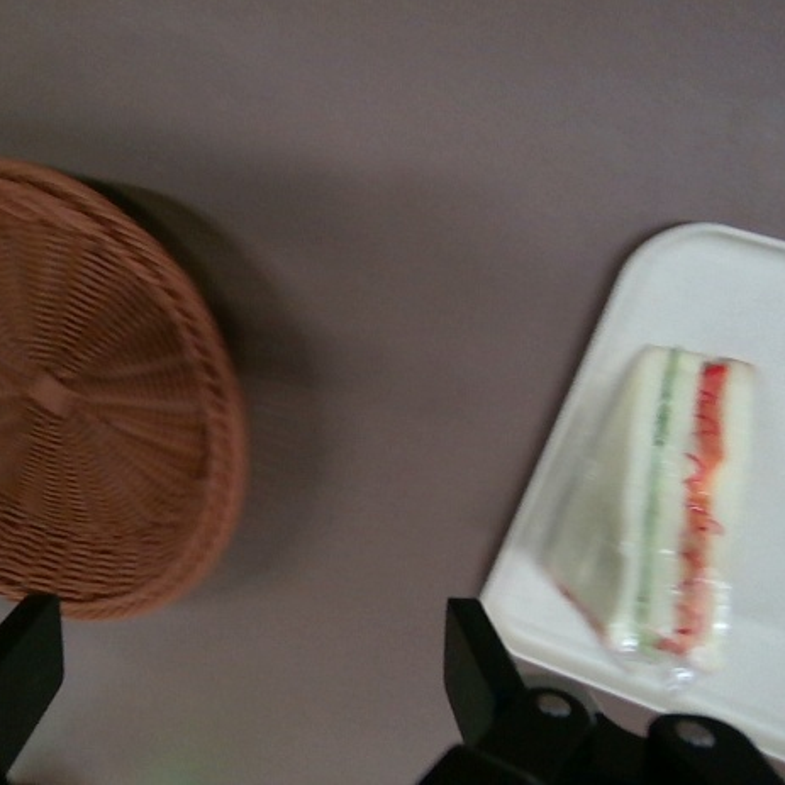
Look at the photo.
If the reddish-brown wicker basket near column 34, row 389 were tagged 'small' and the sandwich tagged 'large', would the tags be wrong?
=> Yes
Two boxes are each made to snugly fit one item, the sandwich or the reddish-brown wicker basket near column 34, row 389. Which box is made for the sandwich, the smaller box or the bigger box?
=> The smaller box
